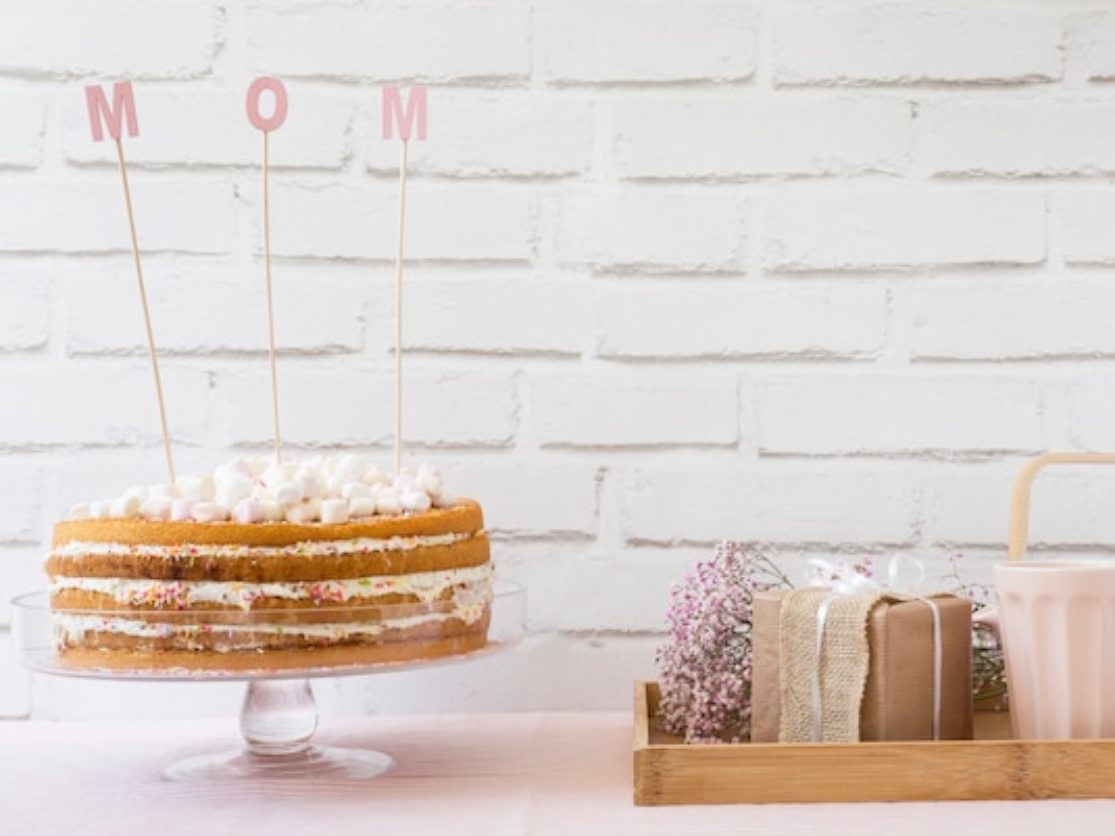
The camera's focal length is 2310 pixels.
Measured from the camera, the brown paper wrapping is 1.23 m away.
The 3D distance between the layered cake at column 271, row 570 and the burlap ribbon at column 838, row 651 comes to 0.31 m.
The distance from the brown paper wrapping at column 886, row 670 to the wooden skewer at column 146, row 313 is 0.49 m.
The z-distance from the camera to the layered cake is 1.23 m.
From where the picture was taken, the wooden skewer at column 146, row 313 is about 1.37 m away.
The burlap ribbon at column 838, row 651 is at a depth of 1.23 m.
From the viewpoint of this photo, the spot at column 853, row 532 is 1.52 m away.
